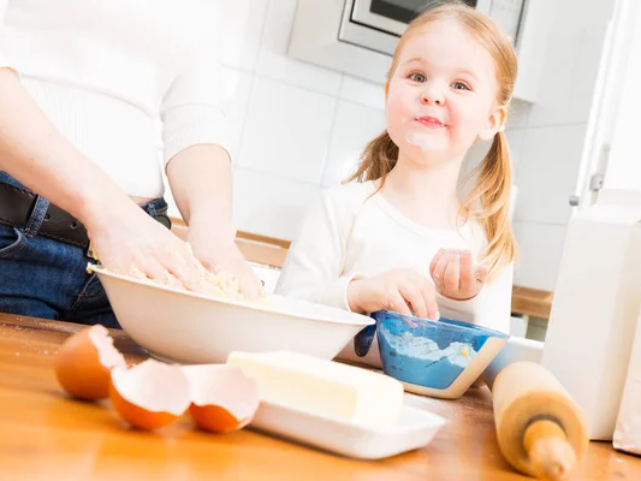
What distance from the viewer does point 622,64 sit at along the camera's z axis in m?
2.36

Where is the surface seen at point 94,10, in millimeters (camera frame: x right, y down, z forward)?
(-338, -344, 1144)

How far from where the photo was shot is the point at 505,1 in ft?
9.00

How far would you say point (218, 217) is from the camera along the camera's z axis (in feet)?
3.38

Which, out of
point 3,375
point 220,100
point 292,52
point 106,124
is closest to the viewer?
point 3,375

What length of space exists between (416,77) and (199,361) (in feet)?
2.55

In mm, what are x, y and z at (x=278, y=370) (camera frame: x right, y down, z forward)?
(-28, 86, 505)

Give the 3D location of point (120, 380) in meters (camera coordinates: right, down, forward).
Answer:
(-0.12, 0.08, 0.46)

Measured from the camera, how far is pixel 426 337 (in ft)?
2.74

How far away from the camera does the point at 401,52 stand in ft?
4.54

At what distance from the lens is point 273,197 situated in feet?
9.26

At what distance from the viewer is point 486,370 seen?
99 cm

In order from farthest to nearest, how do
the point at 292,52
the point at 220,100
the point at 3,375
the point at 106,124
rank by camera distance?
the point at 292,52 → the point at 220,100 → the point at 106,124 → the point at 3,375

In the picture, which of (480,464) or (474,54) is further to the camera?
(474,54)

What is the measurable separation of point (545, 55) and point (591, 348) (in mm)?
2349

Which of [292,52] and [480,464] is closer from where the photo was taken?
[480,464]

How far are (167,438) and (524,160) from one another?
263 cm

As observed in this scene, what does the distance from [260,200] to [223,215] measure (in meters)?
1.77

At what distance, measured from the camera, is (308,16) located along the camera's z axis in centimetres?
273

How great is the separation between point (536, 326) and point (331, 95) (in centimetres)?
115

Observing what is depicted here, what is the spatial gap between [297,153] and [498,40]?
1.56 metres

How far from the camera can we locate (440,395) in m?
0.85

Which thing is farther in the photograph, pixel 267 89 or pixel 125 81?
pixel 267 89
